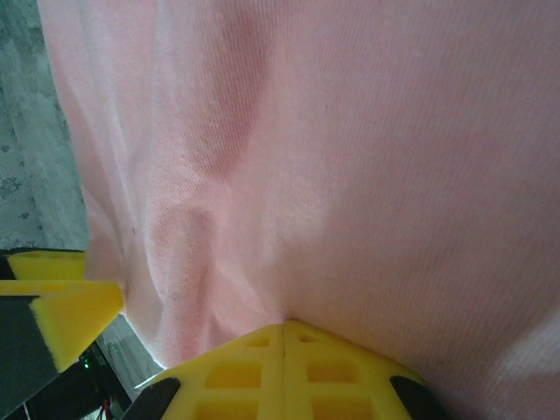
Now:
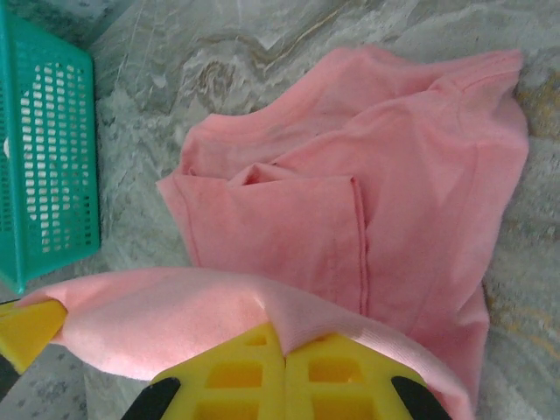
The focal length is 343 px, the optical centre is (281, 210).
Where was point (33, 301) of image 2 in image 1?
moved
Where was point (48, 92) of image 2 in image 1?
out of view
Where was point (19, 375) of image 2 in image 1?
out of view
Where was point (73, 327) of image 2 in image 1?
moved
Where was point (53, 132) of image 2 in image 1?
out of view
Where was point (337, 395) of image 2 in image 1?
on the gripper
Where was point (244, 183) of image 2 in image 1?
out of view
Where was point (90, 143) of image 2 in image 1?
out of view
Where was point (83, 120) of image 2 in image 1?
out of view
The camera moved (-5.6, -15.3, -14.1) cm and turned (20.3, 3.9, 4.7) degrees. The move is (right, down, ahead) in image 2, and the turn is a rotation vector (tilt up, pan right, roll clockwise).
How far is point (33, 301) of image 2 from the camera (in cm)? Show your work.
Match in image 1: it moved, so can't triangulate
Depth by eye ≈ 22.1 cm
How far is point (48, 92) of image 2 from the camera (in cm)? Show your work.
Match in image 1: out of view, so can't triangulate
Depth by eye ≈ 41.4 cm
